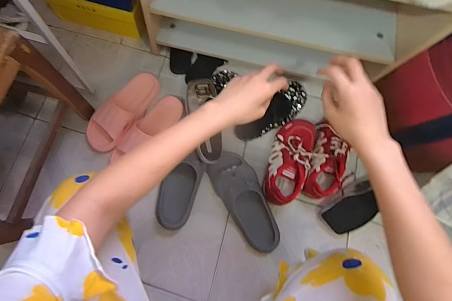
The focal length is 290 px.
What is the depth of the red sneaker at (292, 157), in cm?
74.9
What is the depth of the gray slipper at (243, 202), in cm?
73.1
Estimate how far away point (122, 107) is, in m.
0.788
